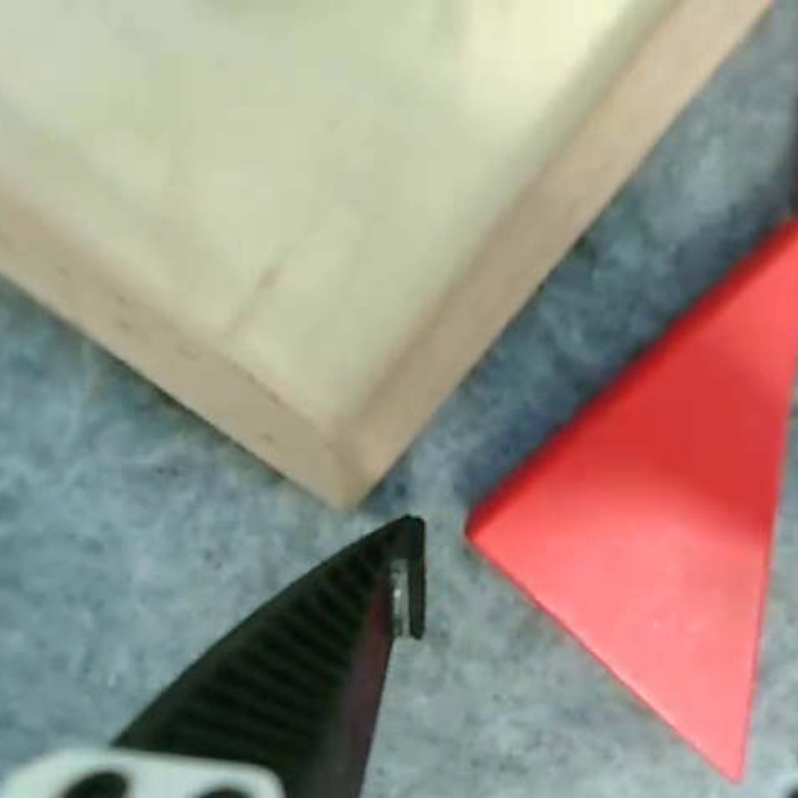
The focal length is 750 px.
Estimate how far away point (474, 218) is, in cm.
11.1
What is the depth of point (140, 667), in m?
0.135
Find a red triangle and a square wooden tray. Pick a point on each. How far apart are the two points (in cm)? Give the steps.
Red triangle: pixel (632, 524), depth ≈ 11.6 cm
Square wooden tray: pixel (296, 206), depth ≈ 11.1 cm
Offset in the image plane ≈ 7.0 cm
Depth offset = 11.6 - 11.1 = 0.5 cm
Distance = √(offset in the image plane² + depth offset²) = √(7.0² + 0.5²) = 7.0 cm
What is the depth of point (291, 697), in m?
0.086
